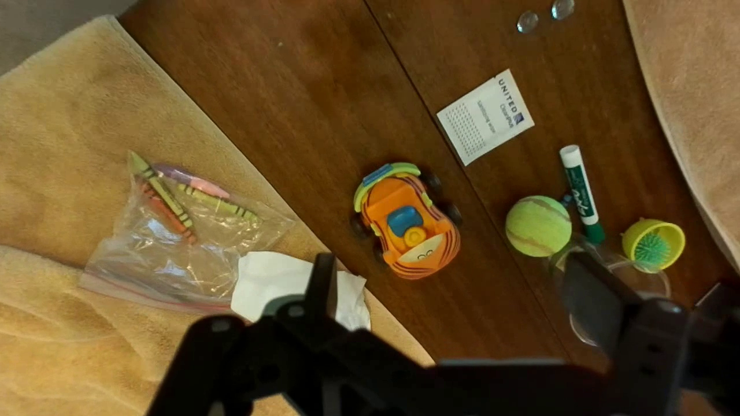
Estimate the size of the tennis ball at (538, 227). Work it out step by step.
Actual span ≈ 6.2 cm
Endpoints: (538, 195), (538, 257)
Span in pixels = 257 - 195 = 62 px
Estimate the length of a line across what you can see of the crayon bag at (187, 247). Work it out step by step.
Actual span ≈ 13.2 cm
Endpoints: (165, 306), (213, 183)
Span in pixels = √((213 - 165)² + (306 - 183)²) = 132 px
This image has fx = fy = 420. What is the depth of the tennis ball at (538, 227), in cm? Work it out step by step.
Distance from the camera = focal length · actual span / span in pixels = 420 · 6.2 / 62 = 42.0 cm
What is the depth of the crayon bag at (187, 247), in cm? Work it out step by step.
Distance from the camera = focal length · actual span / span in pixels = 420 · 13.2 / 132 = 42.0 cm
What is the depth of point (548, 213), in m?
0.41
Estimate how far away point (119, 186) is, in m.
0.41
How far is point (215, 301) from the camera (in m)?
0.43
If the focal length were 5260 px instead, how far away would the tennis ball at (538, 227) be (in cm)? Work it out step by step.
Distance from the camera = focal length · actual span / span in pixels = 5260 · 6.2 / 62 = 526.0 cm
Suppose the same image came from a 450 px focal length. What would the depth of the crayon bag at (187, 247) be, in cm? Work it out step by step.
Distance from the camera = focal length · actual span / span in pixels = 450 · 13.2 / 132 = 45.0 cm
